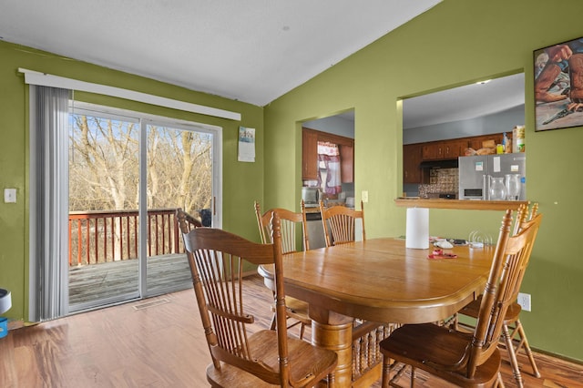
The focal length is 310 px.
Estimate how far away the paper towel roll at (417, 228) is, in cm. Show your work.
Endpoints: (417, 207), (417, 249)
True size ≈ 26.3 cm
Size in the image = 249 - 207 = 42 px
Depth = focal length · true size / size in the image = 310 · 26.3 / 42 = 194.1 cm
